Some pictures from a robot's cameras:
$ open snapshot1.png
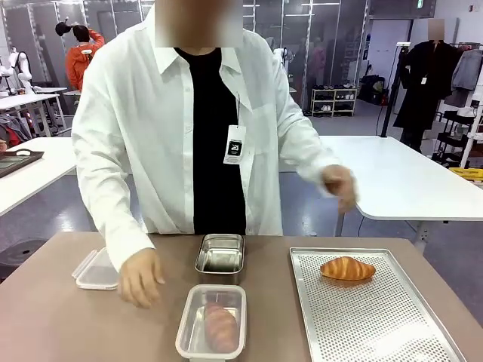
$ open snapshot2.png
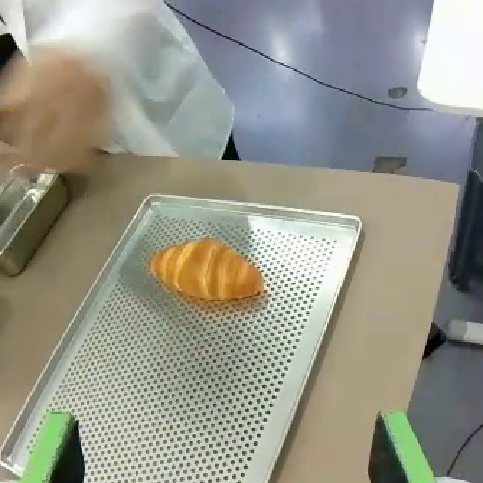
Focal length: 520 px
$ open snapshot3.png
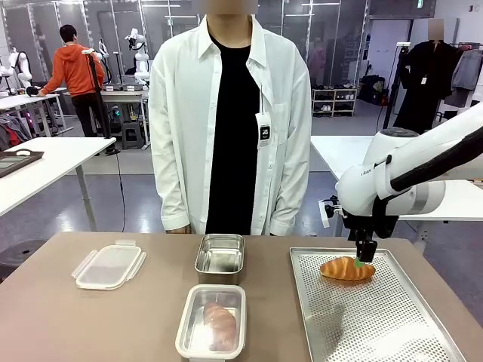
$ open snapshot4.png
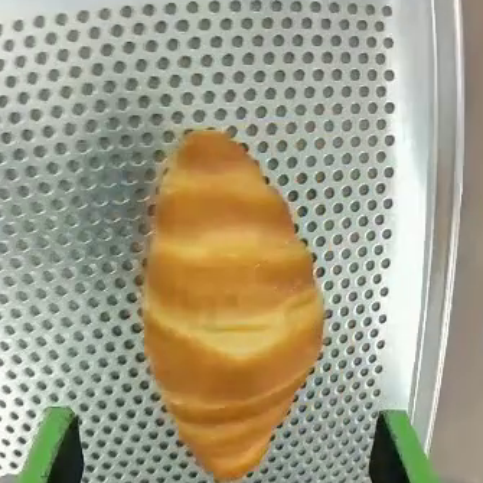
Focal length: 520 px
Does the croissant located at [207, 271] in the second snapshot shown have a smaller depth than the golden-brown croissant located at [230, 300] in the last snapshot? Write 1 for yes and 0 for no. 0
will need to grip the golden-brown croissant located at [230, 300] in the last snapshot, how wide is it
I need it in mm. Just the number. 65
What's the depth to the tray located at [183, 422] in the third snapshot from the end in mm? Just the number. 515
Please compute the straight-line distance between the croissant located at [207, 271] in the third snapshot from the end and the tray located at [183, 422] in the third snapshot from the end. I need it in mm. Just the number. 162
